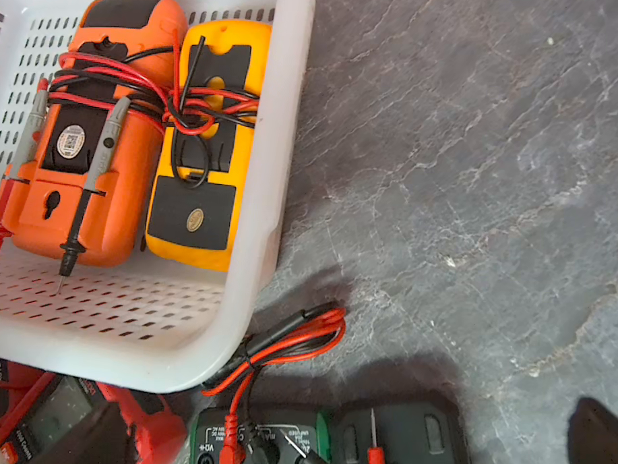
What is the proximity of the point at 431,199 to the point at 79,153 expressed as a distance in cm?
21.2

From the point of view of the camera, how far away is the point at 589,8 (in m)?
0.241

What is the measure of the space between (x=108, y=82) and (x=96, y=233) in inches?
3.43

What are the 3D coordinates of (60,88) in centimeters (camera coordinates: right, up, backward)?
(-15.7, 8.6, -29.1)

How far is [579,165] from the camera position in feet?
0.771

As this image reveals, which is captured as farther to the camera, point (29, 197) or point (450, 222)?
point (29, 197)

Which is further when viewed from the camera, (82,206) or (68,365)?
(82,206)

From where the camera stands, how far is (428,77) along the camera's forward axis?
0.270 m

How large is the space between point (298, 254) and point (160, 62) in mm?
140

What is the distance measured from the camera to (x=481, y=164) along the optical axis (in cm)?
25.3

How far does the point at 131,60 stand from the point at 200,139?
7.2cm

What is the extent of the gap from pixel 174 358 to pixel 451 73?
210 millimetres

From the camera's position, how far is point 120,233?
10.63 inches

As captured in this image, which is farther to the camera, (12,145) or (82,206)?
(12,145)

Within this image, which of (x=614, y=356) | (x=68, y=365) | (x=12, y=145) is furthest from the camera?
(x=12, y=145)

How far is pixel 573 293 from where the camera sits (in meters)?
0.231

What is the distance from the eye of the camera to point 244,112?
250 mm

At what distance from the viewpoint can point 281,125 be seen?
7.02 inches

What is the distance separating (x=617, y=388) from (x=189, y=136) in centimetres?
25.2

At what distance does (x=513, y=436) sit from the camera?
0.772 feet

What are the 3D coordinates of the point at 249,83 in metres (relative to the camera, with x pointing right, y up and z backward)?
(-0.033, 0.079, -0.251)

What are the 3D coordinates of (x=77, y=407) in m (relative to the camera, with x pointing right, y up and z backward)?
(-0.125, -0.087, -0.271)

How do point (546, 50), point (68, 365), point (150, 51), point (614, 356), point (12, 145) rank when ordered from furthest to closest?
point (12, 145) > point (150, 51) > point (546, 50) > point (614, 356) > point (68, 365)
